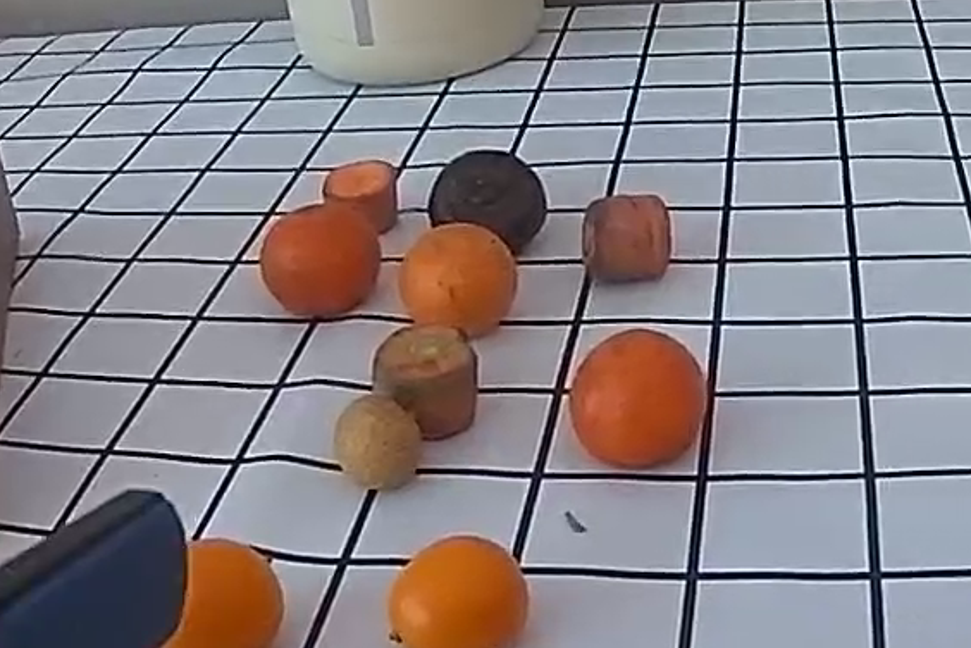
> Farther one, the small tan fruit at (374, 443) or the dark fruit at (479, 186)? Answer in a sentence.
The dark fruit is further away.
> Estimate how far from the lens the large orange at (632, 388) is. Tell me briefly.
Roughly 34.8 cm.
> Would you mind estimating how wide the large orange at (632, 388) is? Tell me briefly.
The large orange at (632, 388): about 3.7 cm.
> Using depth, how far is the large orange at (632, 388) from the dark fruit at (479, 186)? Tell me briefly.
Best guess: 14.0 cm.
